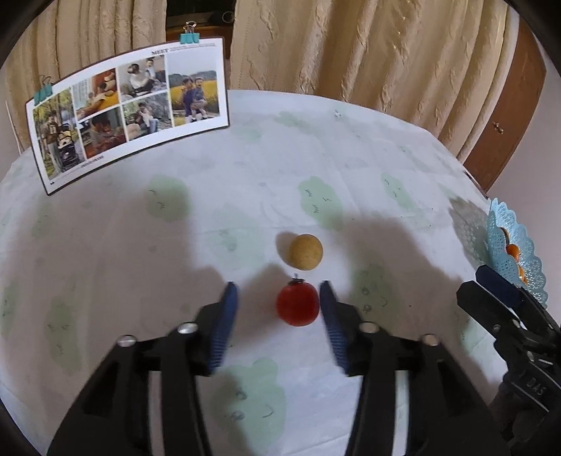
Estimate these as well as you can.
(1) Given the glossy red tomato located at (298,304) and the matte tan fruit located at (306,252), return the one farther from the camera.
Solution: I think the matte tan fruit.
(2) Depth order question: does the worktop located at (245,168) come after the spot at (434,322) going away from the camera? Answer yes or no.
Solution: yes
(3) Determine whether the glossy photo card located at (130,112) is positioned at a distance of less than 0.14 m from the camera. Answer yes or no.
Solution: no
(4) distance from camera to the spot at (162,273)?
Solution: Maybe 0.143 m.
